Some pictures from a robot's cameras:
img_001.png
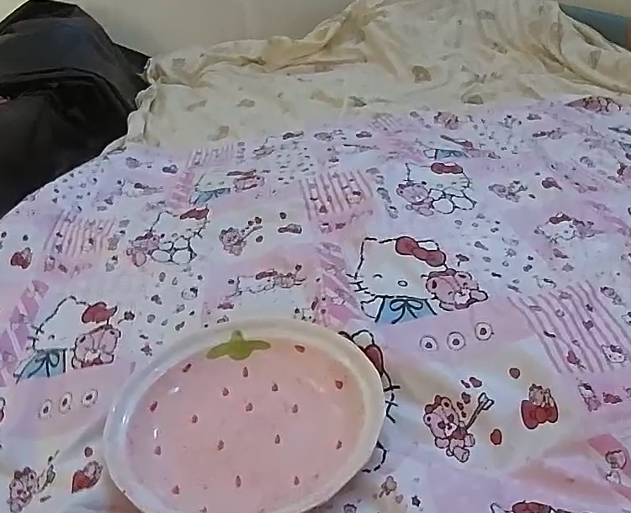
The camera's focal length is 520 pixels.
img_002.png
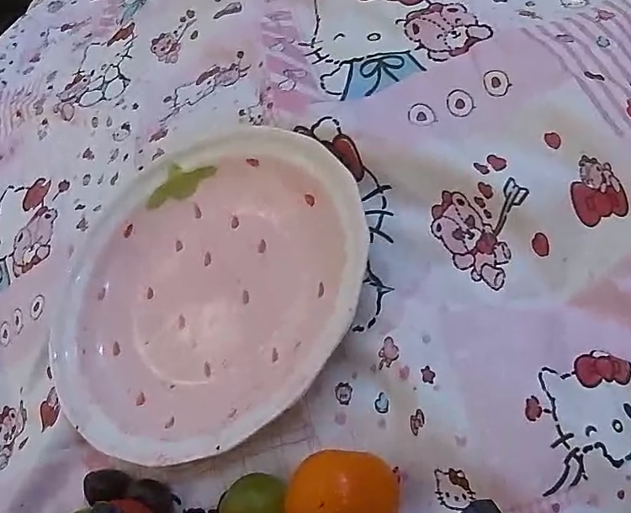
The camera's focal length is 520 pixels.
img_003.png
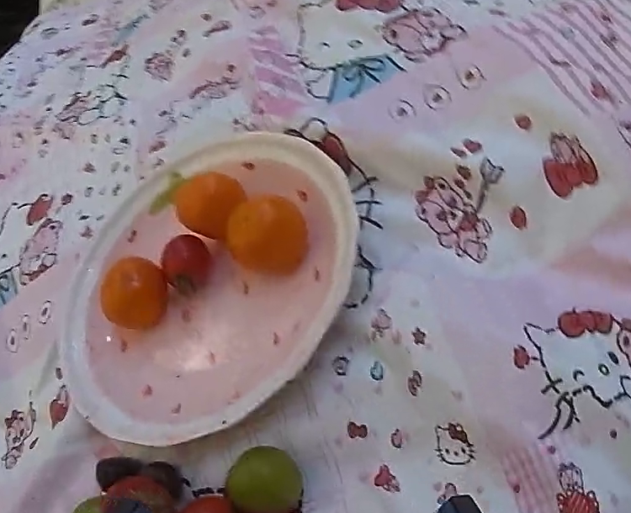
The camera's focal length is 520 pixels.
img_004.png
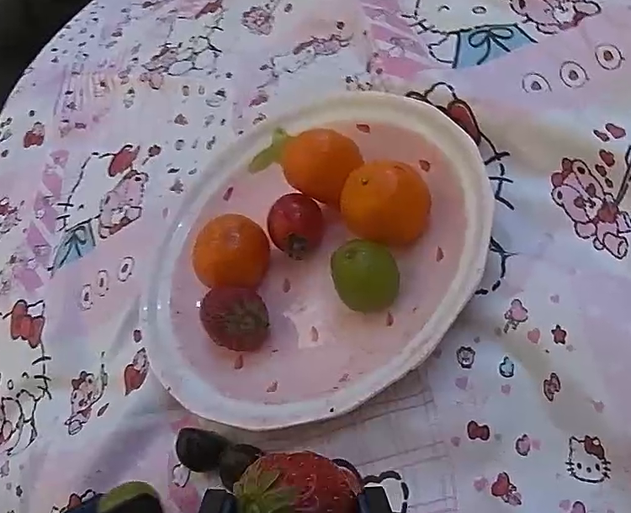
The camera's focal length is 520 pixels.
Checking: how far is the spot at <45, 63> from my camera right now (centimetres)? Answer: 54.3 cm.
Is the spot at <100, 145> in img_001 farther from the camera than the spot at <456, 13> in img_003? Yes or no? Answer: Yes.
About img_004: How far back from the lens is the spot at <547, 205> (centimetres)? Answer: 22.3 cm.
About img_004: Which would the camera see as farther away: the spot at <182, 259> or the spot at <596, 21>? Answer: The spot at <182, 259>.
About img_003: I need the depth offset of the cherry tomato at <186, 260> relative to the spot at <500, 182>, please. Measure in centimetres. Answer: 5.4 cm.
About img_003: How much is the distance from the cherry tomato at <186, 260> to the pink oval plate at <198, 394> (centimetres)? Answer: 7.8 cm.
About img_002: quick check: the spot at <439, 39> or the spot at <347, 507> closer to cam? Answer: The spot at <347, 507>.
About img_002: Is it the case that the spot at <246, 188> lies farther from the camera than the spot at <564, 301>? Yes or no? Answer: Yes.
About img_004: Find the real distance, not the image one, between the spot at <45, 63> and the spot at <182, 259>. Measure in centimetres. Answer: 41.8 cm.
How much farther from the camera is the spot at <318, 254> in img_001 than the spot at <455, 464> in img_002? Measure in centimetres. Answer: 35.5 cm.
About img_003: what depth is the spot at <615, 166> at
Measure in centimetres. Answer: 20.9 cm.
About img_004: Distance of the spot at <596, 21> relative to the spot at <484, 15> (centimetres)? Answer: 7.2 cm.
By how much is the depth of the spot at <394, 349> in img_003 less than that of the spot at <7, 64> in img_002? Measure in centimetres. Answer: 32.9 cm.
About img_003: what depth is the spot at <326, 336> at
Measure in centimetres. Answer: 24.5 cm.
